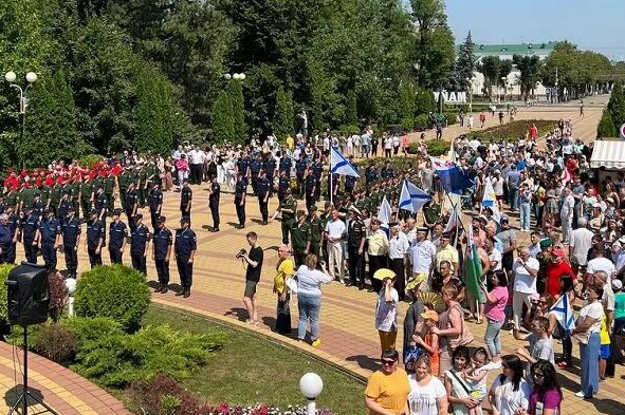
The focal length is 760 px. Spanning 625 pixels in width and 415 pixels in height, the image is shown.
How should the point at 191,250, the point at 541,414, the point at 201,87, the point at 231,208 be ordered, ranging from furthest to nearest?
the point at 201,87, the point at 231,208, the point at 191,250, the point at 541,414

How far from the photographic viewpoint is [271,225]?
22568mm

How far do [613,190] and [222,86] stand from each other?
29071 millimetres

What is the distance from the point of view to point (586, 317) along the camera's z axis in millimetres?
10562

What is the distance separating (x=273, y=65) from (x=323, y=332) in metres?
33.3

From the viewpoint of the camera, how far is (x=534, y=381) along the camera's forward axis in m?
7.54

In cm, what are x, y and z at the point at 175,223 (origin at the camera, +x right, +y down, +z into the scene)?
(-408, 47, 2251)

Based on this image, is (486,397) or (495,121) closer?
(486,397)

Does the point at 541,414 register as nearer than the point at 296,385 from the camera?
Yes

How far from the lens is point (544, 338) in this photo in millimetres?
9143

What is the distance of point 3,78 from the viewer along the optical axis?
1138 inches

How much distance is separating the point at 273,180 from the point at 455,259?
10814mm

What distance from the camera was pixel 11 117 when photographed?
97.2 feet

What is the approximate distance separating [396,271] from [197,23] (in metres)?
34.8

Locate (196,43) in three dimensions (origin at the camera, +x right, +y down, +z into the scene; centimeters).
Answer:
(-711, -1001, 4578)

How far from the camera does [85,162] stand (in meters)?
30.2

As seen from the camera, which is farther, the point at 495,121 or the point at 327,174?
the point at 495,121

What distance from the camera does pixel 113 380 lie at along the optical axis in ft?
33.6

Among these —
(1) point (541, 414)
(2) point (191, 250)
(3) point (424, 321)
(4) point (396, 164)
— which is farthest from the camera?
(4) point (396, 164)

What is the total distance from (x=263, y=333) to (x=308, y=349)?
1014 mm

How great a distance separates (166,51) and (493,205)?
107 feet

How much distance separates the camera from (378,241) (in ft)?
50.5

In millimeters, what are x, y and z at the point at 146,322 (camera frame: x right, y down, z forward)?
(-2843, 1967, 13055)
